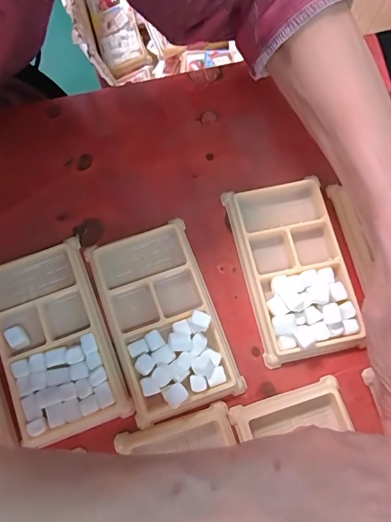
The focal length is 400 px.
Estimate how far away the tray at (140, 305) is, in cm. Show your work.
Edges: (132, 235), (192, 410)
True span ~ 13.4 cm
Span in the image = sqrt((192 - 132)**2 + (410 - 235)**2) = 185 px
Distance = focal length * true span / span in the image = 400 * 13.4 / 185 = 29.0 cm
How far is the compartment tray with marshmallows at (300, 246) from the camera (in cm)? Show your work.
Edges: (274, 185), (319, 356)
True span ~ 13.3 cm
Span in the image = sqrt((319 - 274)**2 + (356 - 185)**2) = 177 px
Distance = focal length * true span / span in the image = 400 * 13.3 / 177 = 30.1 cm
